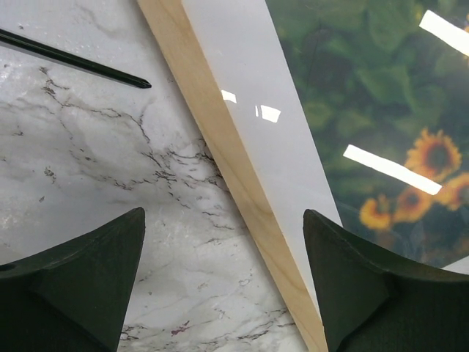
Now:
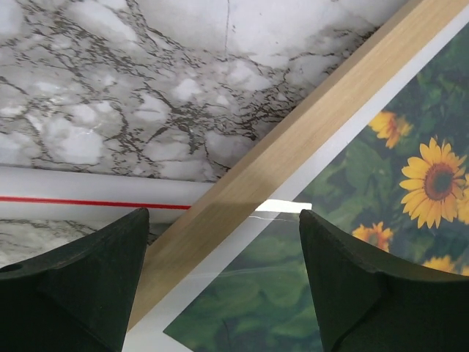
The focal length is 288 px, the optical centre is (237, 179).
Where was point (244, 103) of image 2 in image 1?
out of view
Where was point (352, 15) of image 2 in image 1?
out of view
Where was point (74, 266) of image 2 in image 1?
on the gripper
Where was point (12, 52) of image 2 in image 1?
out of view
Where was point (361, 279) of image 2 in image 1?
on the gripper
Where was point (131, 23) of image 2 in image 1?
out of view
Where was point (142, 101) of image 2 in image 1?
out of view
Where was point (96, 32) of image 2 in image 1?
out of view
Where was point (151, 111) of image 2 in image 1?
out of view
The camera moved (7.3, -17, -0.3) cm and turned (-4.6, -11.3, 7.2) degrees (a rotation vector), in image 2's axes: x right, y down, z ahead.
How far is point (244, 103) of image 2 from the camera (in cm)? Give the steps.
In image 1: out of view, so can't triangulate
Estimated depth ≈ 18.7 cm
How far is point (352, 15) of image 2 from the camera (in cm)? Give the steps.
In image 1: out of view, so can't triangulate
Estimated depth ≈ 20.1 cm
